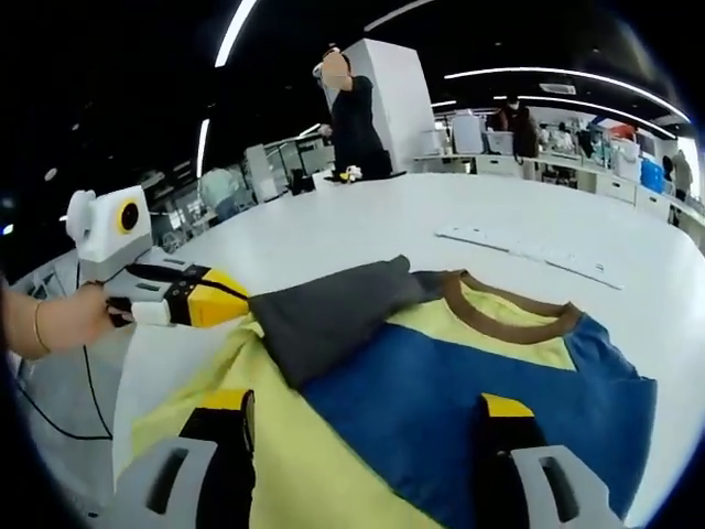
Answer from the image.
The point at (x=438, y=332) is less than 11 cm from camera, true? Answer: nope
What's the distance from my viewpoint to the point at (x=372, y=245)? Answer: 36.3 cm
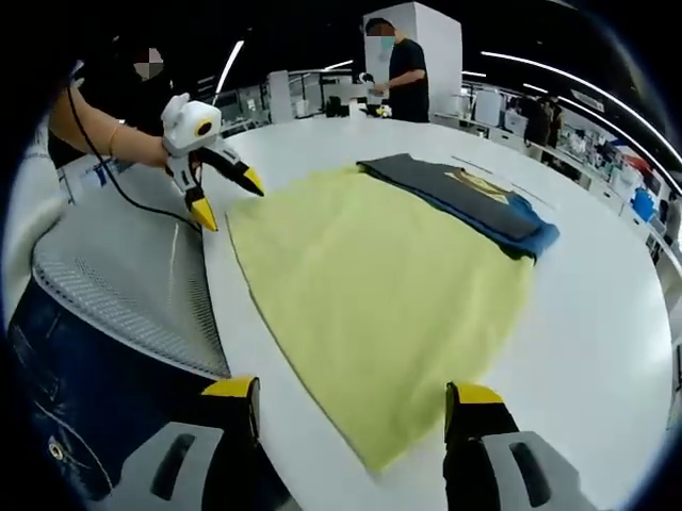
The point at (x=469, y=320) is less than 28 cm from camera, true? Answer: yep
What's the distance from my viewpoint to the point at (x=310, y=97)? Answer: 388.4 cm
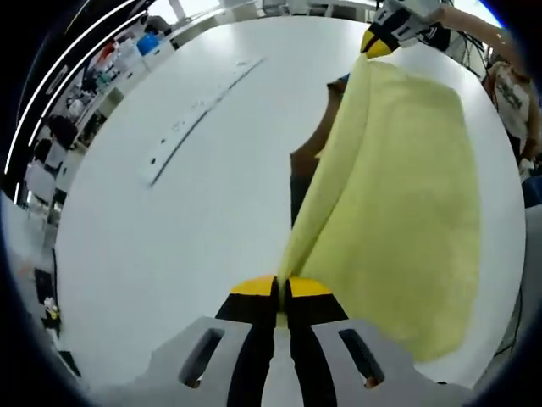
The point at (x=406, y=145) is less than 32 cm from camera, true? Answer: yep
What's the distance from my viewpoint to the point at (x=335, y=145)? Answer: 16.3 cm
